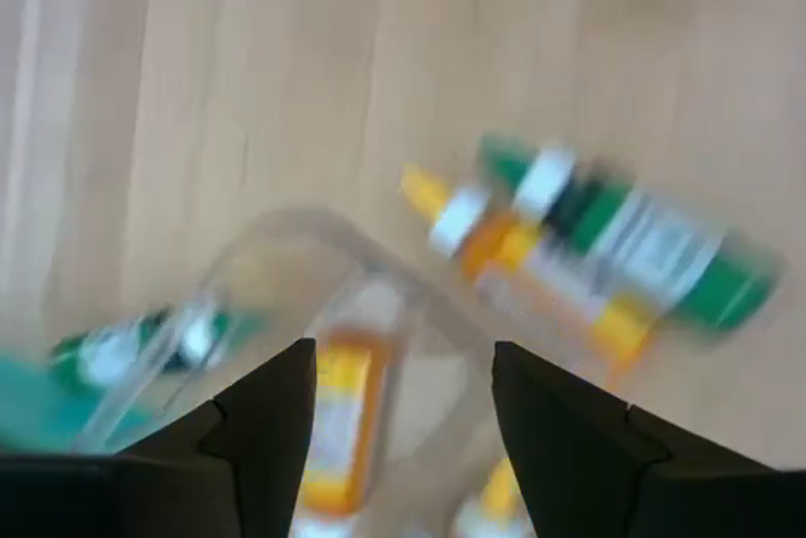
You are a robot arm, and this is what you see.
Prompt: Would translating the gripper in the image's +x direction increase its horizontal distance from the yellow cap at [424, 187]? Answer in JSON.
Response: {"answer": false}

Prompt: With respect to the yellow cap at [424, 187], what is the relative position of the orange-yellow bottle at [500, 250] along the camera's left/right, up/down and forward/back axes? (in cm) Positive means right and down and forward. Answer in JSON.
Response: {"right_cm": 2.8, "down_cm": 2.9, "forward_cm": -2.0}

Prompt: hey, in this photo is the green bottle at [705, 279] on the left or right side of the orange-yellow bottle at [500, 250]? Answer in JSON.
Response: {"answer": "right"}

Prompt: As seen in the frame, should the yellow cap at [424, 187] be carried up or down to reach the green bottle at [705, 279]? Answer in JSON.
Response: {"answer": "down"}

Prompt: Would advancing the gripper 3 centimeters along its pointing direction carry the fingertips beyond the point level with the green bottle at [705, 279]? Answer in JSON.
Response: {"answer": false}

